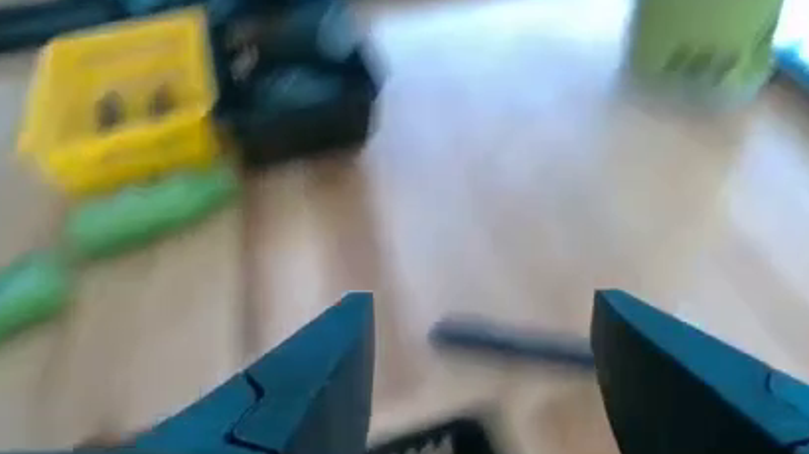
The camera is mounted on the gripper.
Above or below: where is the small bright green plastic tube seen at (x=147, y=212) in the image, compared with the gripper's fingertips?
above
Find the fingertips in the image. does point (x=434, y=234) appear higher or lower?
higher
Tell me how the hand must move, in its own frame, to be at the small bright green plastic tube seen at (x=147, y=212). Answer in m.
0.182 metres to the left / 0.083 metres down / 0.256 metres forward
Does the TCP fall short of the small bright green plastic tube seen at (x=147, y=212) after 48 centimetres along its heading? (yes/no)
no
